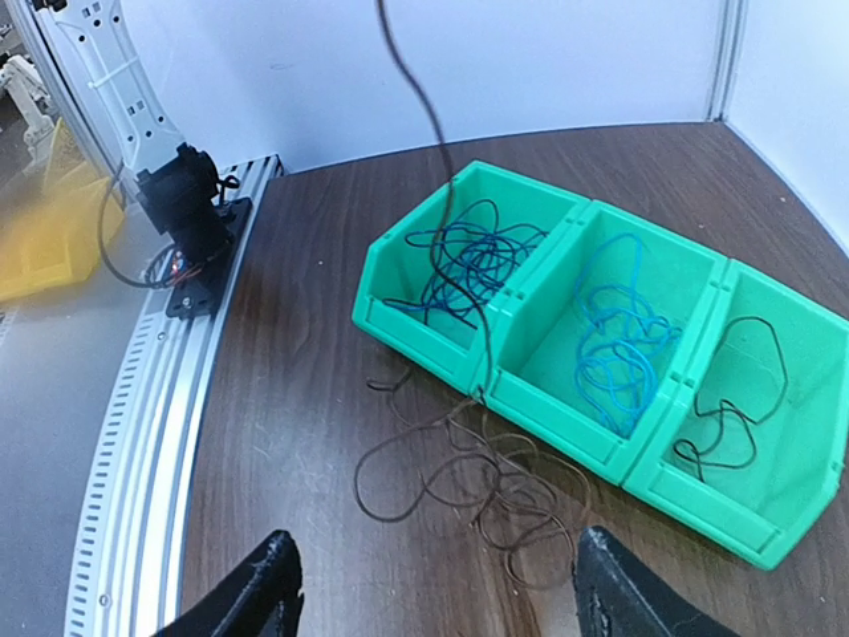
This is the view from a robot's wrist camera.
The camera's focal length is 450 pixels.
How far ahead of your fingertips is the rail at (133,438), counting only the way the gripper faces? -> 21.1 centimeters
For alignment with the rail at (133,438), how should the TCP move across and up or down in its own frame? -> 28.3 centimeters left and 15.9 centimeters down
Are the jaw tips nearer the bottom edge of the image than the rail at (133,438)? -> yes
